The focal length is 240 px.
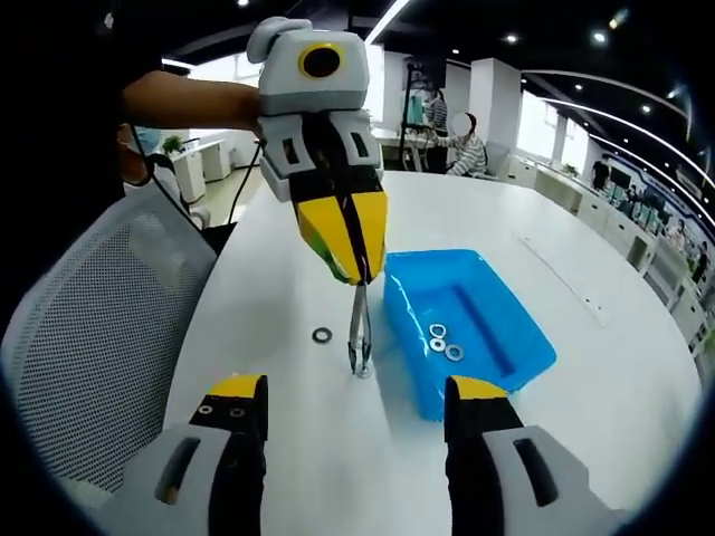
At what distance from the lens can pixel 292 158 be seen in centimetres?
12.5

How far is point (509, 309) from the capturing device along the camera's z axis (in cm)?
20.1

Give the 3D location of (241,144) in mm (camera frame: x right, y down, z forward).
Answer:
(-2160, -2364, 3481)

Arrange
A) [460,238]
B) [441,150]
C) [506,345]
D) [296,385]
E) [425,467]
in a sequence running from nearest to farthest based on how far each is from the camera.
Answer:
[425,467] < [296,385] < [506,345] < [460,238] < [441,150]

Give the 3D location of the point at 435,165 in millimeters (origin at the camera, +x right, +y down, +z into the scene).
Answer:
(794, -1129, 2210)

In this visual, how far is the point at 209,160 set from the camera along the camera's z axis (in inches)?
118.88

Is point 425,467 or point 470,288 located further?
point 470,288

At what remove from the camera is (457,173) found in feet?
5.774

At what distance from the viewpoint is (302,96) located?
0.121m

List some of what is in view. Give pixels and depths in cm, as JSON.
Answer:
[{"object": "container", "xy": [503, 334], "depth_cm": 20.6}, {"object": "washer", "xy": [362, 369], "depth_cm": 19.4}]

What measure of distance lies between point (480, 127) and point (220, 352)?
14.446 ft

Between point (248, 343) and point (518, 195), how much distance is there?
0.954 m

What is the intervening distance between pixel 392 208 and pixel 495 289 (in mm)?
314

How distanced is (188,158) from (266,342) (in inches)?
133.33

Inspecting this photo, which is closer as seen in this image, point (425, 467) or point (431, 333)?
point (425, 467)

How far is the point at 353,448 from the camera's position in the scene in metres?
0.138

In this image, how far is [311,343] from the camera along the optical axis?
21.5cm

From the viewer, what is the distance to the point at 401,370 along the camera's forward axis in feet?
0.642
